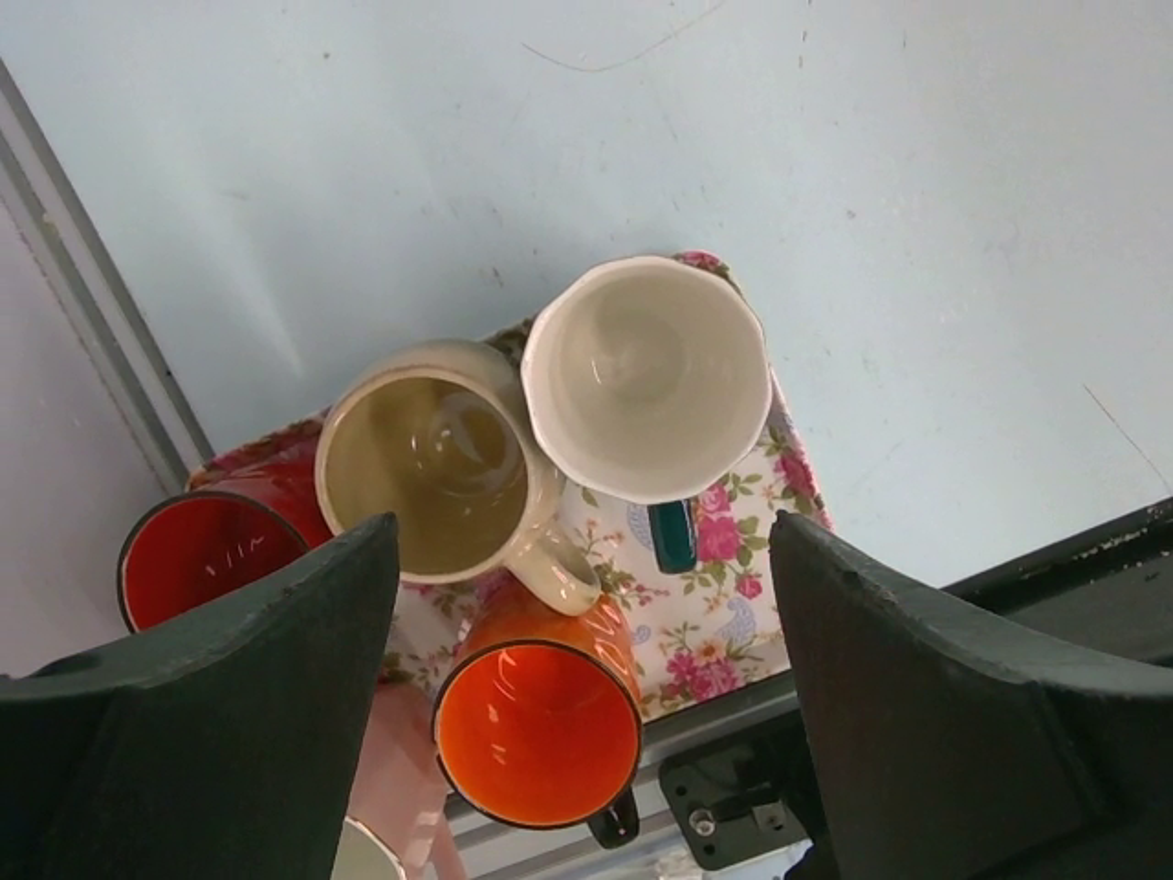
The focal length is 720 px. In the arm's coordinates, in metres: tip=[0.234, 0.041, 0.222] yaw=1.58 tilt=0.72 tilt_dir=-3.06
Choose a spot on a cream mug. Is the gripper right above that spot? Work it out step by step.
Cream mug: pixel (646, 376)
Going straight down, the gripper lands at: (606, 446)
Offset right in the image ≈ 0.015 m
Offset up in the image ≈ 0.020 m
Image right, in the arm's axes = (cos(yaw), sin(yaw)) = (cos(1.58), sin(1.58)) = (-0.009, 1.000)
Image up, in the arm's axes = (-sin(yaw), cos(yaw)) = (-1.000, -0.009)
Move = offset right · image right + offset up · image up = 0.015 · (-0.009, 1.000) + 0.020 · (-1.000, -0.009) = (-0.020, 0.015) m
Target = tip + move = (0.234, 0.041) + (-0.020, 0.015) = (0.214, 0.056) m
Distance to move = √((-0.020)² + 0.015²) = 0.025 m
Lined up (within 0.02 m)? 0.025 ≥ 0.02, so no
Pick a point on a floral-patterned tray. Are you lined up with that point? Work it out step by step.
Floral-patterned tray: pixel (724, 624)
Going straight down, the gripper lands at: (606, 446)
Offset right in the image ≈ 0.057 m
Offset up in the image ≈ -0.111 m
Image right, in the arm's axes = (cos(yaw), sin(yaw)) = (cos(1.58), sin(1.58)) = (-0.009, 1.000)
Image up, in the arm's axes = (-sin(yaw), cos(yaw)) = (-1.000, -0.009)
Move = offset right · image right + offset up · image up = 0.057 · (-0.009, 1.000) + (-0.111) · (-1.000, -0.009) = (0.110, 0.058) m
Target = tip + move = (0.234, 0.041) + (0.110, 0.058) = (0.344, 0.099) m
Distance to move = √(0.110² + 0.058²) = 0.124 m
Lined up (within 0.02 m)? 0.124 ≥ 0.02, so no
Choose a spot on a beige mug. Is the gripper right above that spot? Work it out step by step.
Beige mug: pixel (431, 459)
Going straight down, the gripper lands at: (606, 446)
Offset right in the image ≈ -0.090 m
Offset up in the image ≈ -0.021 m
Image right, in the arm's axes = (cos(yaw), sin(yaw)) = (cos(1.58), sin(1.58)) = (-0.009, 1.000)
Image up, in the arm's axes = (-sin(yaw), cos(yaw)) = (-1.000, -0.009)
Move = offset right · image right + offset up · image up = -0.090 · (-0.009, 1.000) + (-0.021) · (-1.000, -0.009) = (0.022, -0.090) m
Target = tip + move = (0.234, 0.041) + (0.022, -0.090) = (0.256, -0.049) m
Distance to move = √(0.022² + (-0.090)²) = 0.093 m
Lined up (within 0.02 m)? 0.093 ≥ 0.02, so no
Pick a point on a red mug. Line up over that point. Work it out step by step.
Red mug: pixel (202, 560)
Going straight down, the gripper lands at: (606, 446)
Offset right in the image ≈ -0.188 m
Offset up in the image ≈ -0.061 m
Image right, in the arm's axes = (cos(yaw), sin(yaw)) = (cos(1.58), sin(1.58)) = (-0.009, 1.000)
Image up, in the arm's axes = (-sin(yaw), cos(yaw)) = (-1.000, -0.009)
Move = offset right · image right + offset up · image up = -0.188 · (-0.009, 1.000) + (-0.061) · (-1.000, -0.009) = (0.063, -0.187) m
Target = tip + move = (0.234, 0.041) + (0.063, -0.187) = (0.297, -0.146) m
Distance to move = √(0.063² + (-0.187)²) = 0.197 m
Lined up before moving (within 0.02 m)? 0.197 ≥ 0.02, so no
